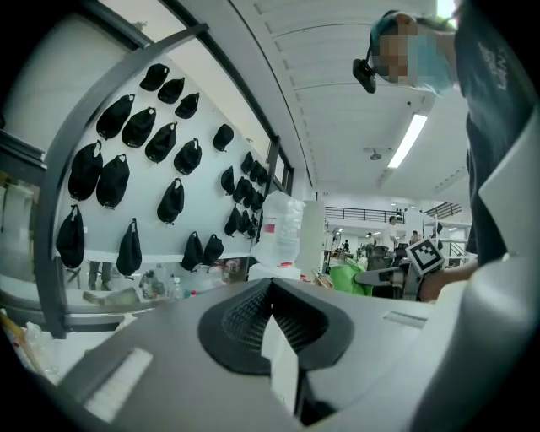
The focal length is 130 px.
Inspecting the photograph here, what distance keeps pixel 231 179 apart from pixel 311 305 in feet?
3.534

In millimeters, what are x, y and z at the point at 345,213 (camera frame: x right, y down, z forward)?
(3823, -124, 5982)

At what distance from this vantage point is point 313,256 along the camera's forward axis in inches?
82.38

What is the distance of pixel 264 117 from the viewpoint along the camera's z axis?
1.516m

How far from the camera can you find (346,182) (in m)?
3.408

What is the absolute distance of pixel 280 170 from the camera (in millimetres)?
2371

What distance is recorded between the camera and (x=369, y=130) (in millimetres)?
1543

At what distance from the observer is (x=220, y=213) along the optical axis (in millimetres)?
1046

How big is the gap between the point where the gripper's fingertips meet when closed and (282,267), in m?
0.703

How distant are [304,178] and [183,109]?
2.415 metres

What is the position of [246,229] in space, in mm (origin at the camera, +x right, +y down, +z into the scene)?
(-255, 154, 1334)

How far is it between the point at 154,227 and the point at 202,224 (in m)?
0.349

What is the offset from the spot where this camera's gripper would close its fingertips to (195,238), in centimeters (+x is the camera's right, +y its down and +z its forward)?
(-52.6, 10.4, 68.5)

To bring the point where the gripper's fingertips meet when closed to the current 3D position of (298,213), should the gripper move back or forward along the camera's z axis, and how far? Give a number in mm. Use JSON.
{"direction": "forward", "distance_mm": 706}

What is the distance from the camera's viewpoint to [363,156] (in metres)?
2.196

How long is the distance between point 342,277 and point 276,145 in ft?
6.581

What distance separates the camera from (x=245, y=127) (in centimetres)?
125.7

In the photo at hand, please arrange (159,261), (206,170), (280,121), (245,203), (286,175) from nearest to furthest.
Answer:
(159,261)
(206,170)
(245,203)
(280,121)
(286,175)

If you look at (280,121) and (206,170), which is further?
(280,121)

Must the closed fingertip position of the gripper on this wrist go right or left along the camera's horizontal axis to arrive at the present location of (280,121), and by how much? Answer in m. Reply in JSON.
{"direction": "right", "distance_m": 0.132}

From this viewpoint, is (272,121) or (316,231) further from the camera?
(316,231)

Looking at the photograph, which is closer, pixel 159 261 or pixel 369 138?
pixel 159 261

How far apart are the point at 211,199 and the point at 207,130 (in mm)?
544

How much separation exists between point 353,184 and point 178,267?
4.280 metres

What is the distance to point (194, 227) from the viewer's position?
823mm

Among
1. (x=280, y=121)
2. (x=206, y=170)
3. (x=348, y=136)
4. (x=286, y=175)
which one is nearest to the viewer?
(x=206, y=170)

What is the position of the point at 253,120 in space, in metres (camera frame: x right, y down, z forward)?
(-0.216, -1.199, 1.377)
